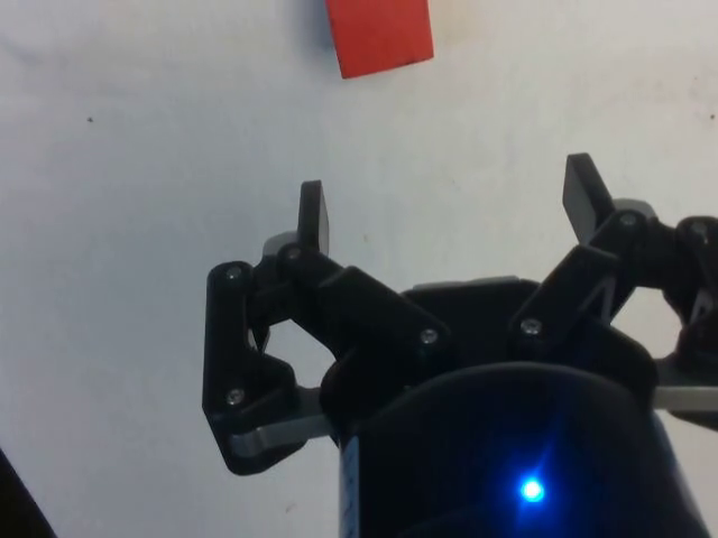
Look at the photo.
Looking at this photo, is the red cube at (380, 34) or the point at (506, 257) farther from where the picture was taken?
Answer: the point at (506, 257)
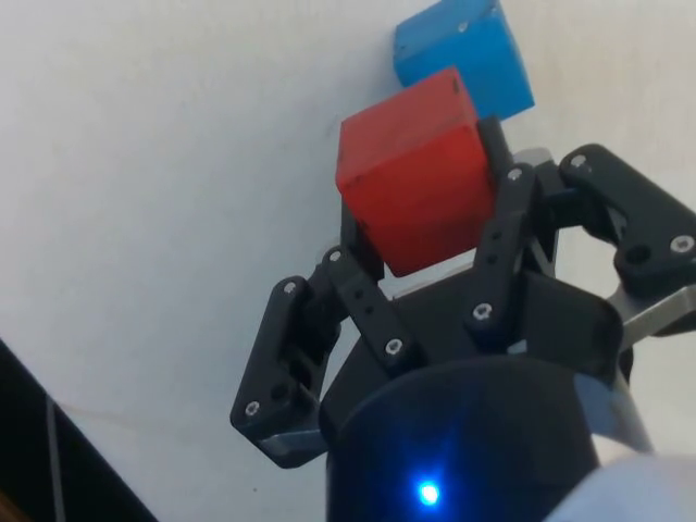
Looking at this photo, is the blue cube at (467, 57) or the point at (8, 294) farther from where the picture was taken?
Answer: the point at (8, 294)
